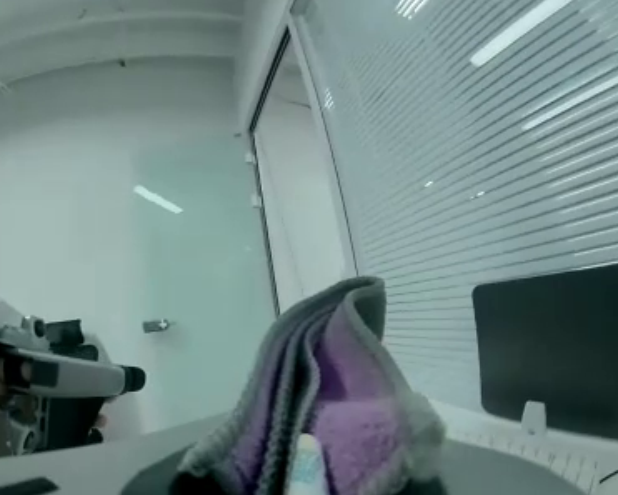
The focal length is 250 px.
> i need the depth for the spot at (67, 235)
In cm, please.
134.0 centimetres
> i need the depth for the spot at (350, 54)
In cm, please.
74.8 centimetres
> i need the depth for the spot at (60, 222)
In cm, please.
133.9 centimetres
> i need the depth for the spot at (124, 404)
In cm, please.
122.6 centimetres
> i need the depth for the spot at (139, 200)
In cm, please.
158.1 centimetres
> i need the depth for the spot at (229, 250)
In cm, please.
169.1 centimetres
